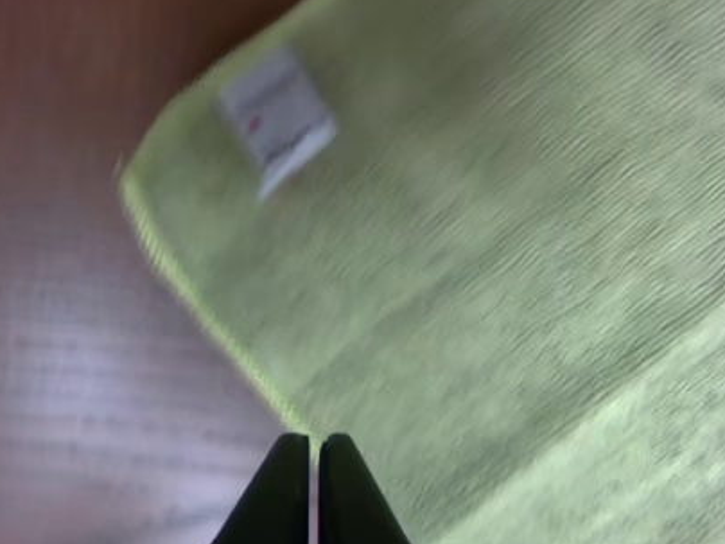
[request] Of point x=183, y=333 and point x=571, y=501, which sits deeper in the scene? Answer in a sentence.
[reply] Of point x=183, y=333 and point x=571, y=501, the one with the larger depth is point x=571, y=501.
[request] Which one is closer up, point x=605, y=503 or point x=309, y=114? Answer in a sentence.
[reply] Of point x=605, y=503 and point x=309, y=114, the one in front from the camera's view is point x=309, y=114.
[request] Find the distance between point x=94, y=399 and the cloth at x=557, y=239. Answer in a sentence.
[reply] The Euclidean distance from point x=94, y=399 to the cloth at x=557, y=239 measures 13.7 centimetres.
